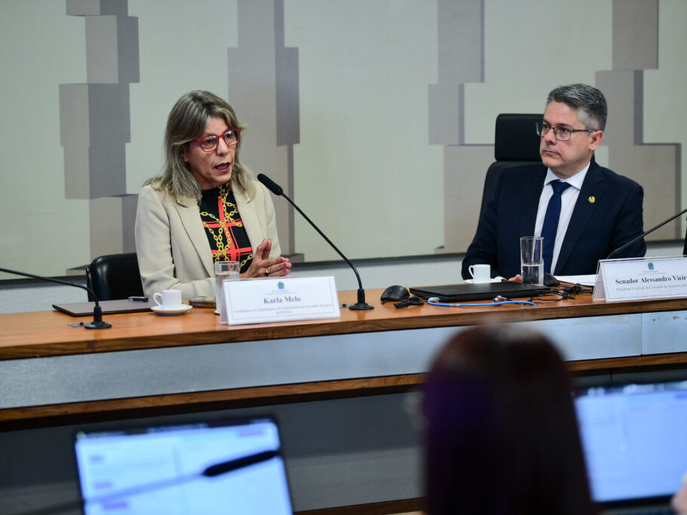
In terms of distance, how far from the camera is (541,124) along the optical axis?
611 cm

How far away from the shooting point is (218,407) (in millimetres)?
4015

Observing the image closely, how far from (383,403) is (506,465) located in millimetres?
3012

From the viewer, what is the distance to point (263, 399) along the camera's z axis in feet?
13.4

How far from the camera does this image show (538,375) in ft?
4.53

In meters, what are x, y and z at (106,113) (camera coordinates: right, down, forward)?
(-0.94, -0.58, 6.77)

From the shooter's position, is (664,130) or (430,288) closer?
(430,288)

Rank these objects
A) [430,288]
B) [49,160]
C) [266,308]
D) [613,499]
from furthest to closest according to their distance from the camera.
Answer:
[49,160]
[430,288]
[266,308]
[613,499]

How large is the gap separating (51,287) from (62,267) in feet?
0.42

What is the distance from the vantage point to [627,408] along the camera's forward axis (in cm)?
246

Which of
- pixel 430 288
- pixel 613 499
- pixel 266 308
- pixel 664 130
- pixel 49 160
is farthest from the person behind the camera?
pixel 664 130

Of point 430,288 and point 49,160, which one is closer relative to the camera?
point 430,288

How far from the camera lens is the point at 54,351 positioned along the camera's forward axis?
367 centimetres

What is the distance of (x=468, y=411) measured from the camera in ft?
4.52

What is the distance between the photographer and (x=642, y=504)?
2.46m

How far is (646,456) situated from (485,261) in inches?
143

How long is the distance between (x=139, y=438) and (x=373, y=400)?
2.24 m

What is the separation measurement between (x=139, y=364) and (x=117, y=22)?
3.23m

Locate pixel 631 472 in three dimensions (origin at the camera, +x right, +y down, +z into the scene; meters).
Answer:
(0.42, 0.32, 2.49)

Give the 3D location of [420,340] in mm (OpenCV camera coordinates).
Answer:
(188, 203, 4158)

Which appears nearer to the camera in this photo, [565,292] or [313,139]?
[565,292]

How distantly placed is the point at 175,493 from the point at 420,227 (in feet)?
18.4

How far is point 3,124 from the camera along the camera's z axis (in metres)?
6.55
